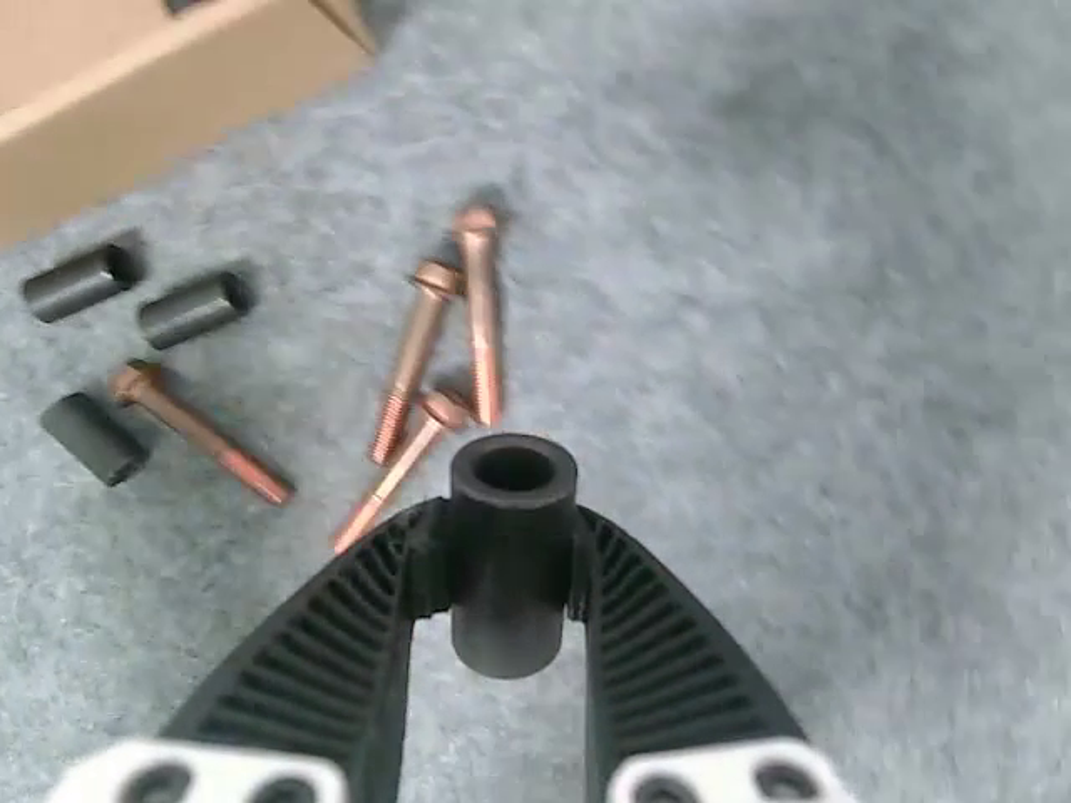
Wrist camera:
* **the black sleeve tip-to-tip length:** 4.2 centimeters
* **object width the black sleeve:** 1.9 centimeters
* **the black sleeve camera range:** 12.0 centimeters
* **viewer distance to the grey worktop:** 25.1 centimeters
